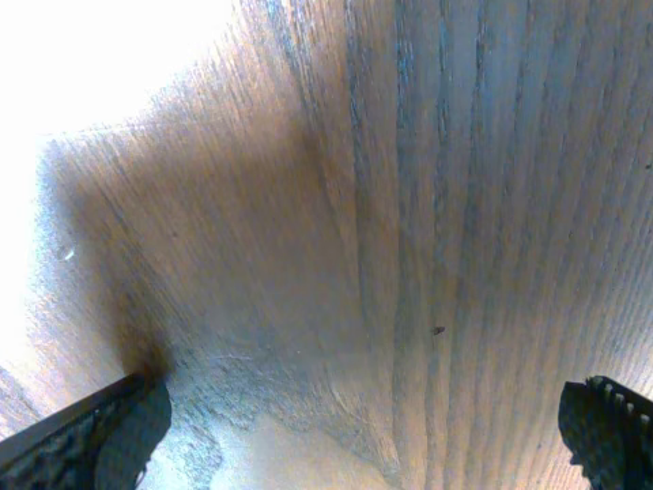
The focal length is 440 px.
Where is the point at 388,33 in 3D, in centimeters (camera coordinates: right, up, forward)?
(0.9, 3.2, 6.5)

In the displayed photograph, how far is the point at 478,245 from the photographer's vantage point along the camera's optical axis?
3.68 inches

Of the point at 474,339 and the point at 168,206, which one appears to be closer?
the point at 168,206

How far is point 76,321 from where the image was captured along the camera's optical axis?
8.6cm

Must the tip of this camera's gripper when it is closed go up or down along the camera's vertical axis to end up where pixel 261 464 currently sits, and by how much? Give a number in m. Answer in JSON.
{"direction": "down", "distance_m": 0.029}

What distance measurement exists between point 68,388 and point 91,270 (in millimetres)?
32

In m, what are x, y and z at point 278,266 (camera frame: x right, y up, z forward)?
(-0.009, -0.004, 0.086)

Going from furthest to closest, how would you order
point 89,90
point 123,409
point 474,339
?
point 474,339 → point 123,409 → point 89,90

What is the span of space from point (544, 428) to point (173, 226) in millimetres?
146

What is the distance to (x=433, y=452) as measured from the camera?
14.5cm

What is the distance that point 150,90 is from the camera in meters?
0.065

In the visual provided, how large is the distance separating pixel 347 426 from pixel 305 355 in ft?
0.114

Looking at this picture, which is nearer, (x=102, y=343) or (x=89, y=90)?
(x=89, y=90)

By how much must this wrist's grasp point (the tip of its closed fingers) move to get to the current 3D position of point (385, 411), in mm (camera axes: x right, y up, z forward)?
(9, -13, 29)

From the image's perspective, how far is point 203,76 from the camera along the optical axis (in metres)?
0.065

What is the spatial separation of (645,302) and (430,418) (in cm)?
7.1

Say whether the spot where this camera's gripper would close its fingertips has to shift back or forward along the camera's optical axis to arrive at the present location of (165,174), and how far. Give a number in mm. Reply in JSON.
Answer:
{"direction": "back", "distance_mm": 23}

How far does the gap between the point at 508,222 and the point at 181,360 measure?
0.248ft

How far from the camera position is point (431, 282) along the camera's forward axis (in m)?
0.098

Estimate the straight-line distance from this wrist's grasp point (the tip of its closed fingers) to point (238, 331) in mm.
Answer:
30

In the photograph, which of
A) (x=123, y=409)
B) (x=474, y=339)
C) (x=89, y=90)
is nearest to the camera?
(x=89, y=90)

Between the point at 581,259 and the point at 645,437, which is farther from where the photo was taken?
the point at 581,259

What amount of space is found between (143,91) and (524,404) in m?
0.139

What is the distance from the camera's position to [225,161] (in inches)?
2.85

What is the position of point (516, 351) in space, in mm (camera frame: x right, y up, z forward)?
(54, -30, 120)

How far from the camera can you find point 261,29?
2.45 inches

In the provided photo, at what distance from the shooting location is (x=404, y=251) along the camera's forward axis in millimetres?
91
